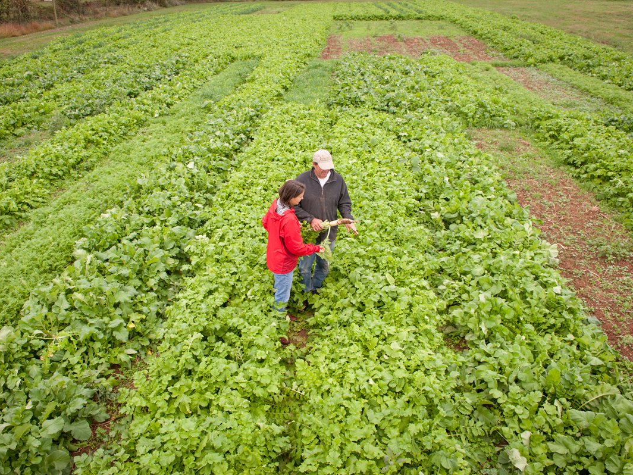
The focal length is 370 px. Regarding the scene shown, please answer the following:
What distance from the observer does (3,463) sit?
370 centimetres

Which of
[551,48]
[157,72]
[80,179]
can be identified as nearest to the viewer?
[80,179]

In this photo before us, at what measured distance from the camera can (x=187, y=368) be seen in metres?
4.53

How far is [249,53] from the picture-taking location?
2064 cm

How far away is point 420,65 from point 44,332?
18.9 m

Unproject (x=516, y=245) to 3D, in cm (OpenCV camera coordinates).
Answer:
(364, 15, 683)

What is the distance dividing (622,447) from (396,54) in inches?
826

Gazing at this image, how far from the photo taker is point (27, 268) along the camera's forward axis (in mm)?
6529

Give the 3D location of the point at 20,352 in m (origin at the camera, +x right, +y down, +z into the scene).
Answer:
(-3.98, 1.55, 4.80)

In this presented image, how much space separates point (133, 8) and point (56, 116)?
37435 mm

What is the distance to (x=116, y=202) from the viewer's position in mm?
8328

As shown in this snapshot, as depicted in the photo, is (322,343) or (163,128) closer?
(322,343)

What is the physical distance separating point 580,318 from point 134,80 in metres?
18.3

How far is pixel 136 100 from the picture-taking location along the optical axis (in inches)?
547

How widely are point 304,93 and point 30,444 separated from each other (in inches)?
548

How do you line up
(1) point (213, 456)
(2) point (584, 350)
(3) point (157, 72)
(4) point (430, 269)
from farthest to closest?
(3) point (157, 72)
(4) point (430, 269)
(2) point (584, 350)
(1) point (213, 456)

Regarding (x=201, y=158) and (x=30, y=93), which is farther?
(x=30, y=93)

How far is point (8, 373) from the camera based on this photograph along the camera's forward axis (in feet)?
14.7

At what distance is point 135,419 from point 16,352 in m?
2.15

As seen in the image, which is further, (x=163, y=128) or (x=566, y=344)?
(x=163, y=128)

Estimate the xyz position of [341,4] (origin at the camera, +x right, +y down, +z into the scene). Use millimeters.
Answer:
(2853, -27391, 43359)

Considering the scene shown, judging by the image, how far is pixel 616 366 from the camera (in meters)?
4.78

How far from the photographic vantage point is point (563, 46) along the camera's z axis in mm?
22303
